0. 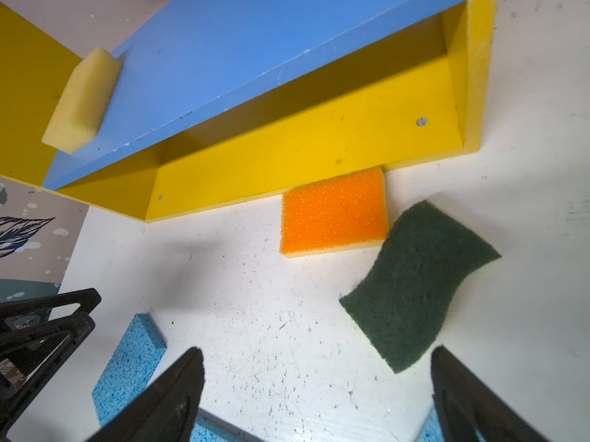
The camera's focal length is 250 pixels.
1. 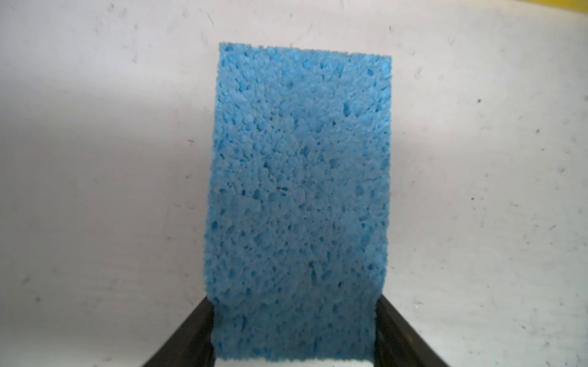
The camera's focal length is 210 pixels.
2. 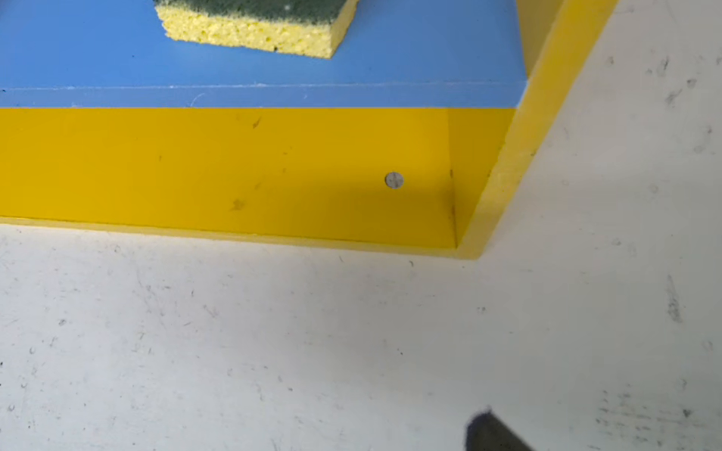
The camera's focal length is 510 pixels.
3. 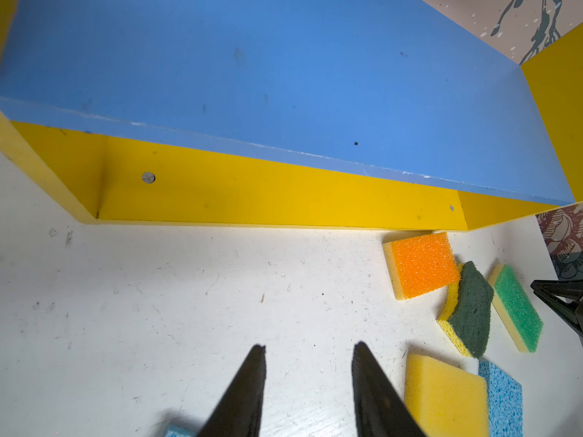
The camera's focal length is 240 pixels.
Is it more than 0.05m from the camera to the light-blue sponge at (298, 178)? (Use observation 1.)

Yes.

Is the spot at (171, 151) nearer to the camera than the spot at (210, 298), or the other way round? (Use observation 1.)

spot at (210, 298)

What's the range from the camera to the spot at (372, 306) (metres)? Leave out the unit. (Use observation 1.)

0.078

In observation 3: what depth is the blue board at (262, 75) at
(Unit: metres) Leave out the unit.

0.132

